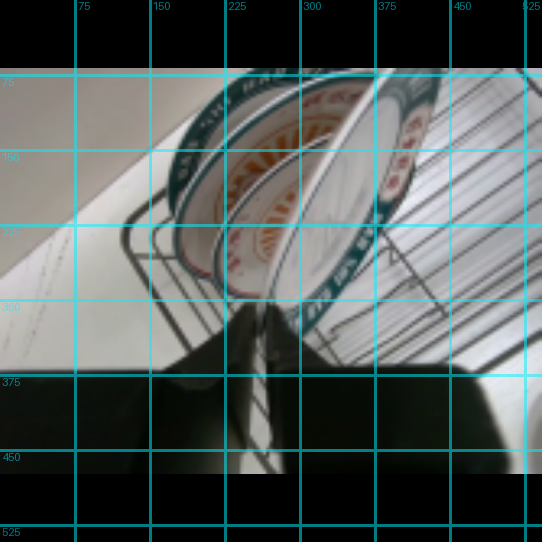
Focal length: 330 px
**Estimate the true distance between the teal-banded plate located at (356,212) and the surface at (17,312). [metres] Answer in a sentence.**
The teal-banded plate located at (356,212) and the surface at (17,312) sit about 0.436 meters from each other.

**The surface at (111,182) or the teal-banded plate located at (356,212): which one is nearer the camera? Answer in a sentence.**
Of the surface at (111,182) and the teal-banded plate located at (356,212), nearest the camera position is the teal-banded plate located at (356,212).

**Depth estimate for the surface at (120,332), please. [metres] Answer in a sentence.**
From the look of it, the surface at (120,332) is 0.390 meters from the camera.

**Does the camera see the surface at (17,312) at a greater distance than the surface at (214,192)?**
yes

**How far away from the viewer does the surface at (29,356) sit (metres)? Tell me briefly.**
The depth of the surface at (29,356) is 0.409 meters.

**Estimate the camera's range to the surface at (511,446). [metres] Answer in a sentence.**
The z-distance from the camera to the surface at (511,446) is 0.320 meters.

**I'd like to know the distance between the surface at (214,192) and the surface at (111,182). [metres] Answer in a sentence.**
The straight-line distance between the surface at (214,192) and the surface at (111,182) is 0.250 meters.

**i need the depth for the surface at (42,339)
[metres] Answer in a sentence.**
In camera coordinates, the surface at (42,339) has a depth of 0.407 meters.

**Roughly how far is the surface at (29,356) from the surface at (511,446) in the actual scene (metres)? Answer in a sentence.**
The surface at (29,356) and the surface at (511,446) sit about 0.548 meters from each other.

